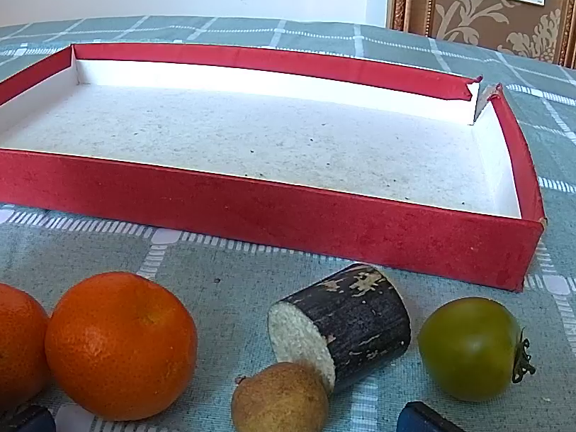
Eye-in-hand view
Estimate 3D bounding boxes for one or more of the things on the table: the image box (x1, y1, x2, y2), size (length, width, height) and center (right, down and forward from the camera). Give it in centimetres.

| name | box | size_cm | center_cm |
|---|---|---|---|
| green tomato | [418, 297, 535, 401] | [3.3, 2.2, 2.9] | [5.8, 4.4, 15.6] |

